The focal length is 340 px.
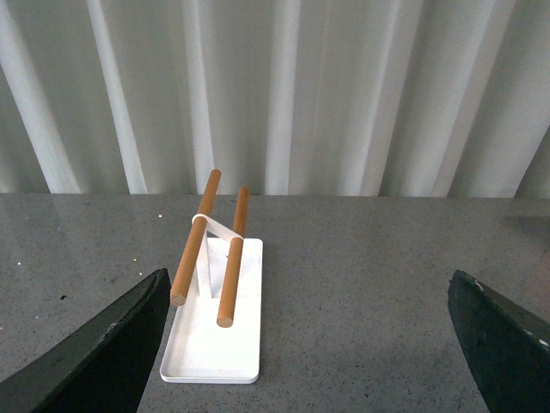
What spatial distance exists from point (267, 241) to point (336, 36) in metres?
0.367

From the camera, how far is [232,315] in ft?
1.008

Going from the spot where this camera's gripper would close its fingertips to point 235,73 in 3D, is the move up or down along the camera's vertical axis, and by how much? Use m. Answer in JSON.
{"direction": "up", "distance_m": 0.260}

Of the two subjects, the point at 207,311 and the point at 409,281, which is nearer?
the point at 207,311

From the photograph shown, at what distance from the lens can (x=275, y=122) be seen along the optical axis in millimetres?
632

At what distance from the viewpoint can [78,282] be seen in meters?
0.483

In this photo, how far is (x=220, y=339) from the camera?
1.345 feet

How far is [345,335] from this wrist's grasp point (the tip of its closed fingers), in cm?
35.8

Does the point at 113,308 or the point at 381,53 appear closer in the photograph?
the point at 113,308

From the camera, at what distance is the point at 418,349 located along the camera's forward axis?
1.350ft

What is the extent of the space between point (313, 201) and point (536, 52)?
0.478 metres

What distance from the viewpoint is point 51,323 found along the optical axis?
0.423 metres

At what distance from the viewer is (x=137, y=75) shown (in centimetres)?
58.0

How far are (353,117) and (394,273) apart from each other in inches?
12.14

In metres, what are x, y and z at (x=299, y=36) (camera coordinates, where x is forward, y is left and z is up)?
(0.542, -0.039, 0.277)

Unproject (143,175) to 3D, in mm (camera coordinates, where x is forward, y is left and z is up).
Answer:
(670, 258, 71)

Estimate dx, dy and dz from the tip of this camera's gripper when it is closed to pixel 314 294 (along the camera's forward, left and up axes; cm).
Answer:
(38.1, -4.6, -9.5)

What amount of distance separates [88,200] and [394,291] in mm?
588

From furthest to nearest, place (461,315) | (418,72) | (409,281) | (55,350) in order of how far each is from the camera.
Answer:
(418,72) > (409,281) > (461,315) > (55,350)

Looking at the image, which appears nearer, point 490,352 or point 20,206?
point 490,352

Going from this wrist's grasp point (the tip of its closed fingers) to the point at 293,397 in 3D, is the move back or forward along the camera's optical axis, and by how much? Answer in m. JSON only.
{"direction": "forward", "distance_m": 0.254}

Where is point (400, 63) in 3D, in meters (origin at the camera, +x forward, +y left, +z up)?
(0.588, -0.217, 0.255)

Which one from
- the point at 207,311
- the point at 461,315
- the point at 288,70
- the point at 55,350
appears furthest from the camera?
the point at 288,70

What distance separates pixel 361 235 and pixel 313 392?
1.027ft

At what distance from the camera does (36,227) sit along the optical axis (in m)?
0.591

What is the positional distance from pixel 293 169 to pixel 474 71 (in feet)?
1.191

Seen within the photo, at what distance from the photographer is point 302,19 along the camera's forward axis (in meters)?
0.529
